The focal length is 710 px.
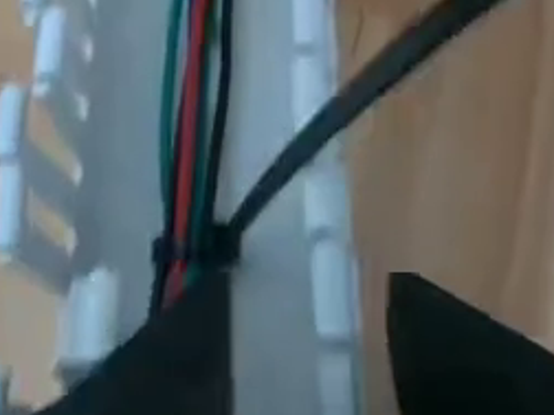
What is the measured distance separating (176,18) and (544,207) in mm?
90

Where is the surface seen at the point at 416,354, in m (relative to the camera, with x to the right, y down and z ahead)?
(0.017, 0.018, 0.091)

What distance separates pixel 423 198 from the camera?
0.146m

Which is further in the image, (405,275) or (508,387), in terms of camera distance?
(405,275)

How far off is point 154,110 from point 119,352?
8.6 centimetres

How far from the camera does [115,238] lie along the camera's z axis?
0.467 feet

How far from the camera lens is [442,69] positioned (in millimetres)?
157

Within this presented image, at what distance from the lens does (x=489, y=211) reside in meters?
0.144

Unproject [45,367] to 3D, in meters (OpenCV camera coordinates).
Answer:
(-0.046, 0.032, 0.141)

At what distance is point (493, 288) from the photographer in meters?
0.138

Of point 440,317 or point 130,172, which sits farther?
point 130,172

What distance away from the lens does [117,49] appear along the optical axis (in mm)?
161

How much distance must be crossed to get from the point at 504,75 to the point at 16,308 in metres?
0.115

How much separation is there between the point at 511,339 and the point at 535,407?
0.054 feet

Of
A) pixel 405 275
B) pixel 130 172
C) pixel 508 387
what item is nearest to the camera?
pixel 508 387

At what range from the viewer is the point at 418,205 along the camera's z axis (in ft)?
0.479

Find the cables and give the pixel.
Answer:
(196,66)

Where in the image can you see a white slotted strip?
(308,42)

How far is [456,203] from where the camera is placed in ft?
0.477
